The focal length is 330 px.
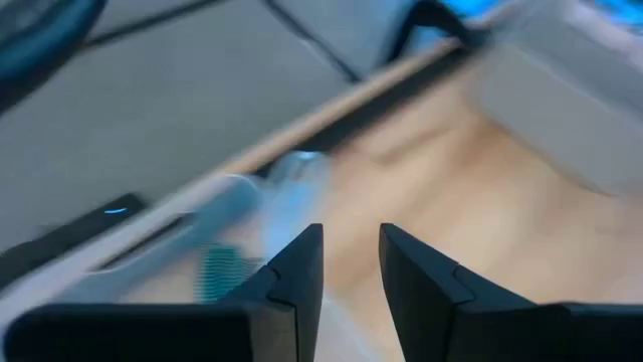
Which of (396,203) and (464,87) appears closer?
(396,203)

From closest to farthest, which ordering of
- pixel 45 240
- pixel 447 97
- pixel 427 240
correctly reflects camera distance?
pixel 427 240
pixel 447 97
pixel 45 240

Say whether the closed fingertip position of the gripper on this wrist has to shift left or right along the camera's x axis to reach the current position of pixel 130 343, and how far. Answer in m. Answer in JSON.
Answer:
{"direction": "left", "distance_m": 0.032}

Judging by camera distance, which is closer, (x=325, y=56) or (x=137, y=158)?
(x=137, y=158)

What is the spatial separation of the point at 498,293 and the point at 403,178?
23.8 centimetres

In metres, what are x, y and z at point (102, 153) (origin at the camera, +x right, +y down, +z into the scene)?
(-0.772, -0.109, 1.128)

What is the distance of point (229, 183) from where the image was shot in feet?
0.610

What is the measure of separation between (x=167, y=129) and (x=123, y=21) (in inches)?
25.47

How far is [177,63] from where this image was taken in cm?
136.2

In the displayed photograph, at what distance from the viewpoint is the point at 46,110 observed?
3.866 ft

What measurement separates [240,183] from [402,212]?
14.9 centimetres

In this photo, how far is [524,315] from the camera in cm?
4.1

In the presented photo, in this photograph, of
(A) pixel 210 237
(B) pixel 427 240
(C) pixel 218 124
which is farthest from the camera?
(C) pixel 218 124

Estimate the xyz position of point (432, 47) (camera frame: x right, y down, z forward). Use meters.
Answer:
(0.123, -0.154, 0.365)

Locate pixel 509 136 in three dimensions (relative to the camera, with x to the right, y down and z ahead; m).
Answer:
(0.193, -0.050, 0.335)

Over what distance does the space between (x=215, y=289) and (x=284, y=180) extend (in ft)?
0.329

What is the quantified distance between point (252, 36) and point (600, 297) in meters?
1.564

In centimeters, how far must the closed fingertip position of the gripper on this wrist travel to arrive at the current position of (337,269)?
14.9

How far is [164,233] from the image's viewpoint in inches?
7.58

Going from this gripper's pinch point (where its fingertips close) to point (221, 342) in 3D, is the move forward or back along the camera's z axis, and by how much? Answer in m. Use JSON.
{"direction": "back", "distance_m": 0.073}

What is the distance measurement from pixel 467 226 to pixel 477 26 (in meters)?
0.233

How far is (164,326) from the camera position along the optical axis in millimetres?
36

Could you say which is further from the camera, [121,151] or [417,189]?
[121,151]

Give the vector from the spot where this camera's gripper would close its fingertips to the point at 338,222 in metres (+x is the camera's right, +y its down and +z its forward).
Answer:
(0.002, 0.012, 0.159)

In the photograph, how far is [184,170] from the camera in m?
1.141

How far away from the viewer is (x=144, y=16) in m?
1.470

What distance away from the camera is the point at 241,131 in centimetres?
124.9
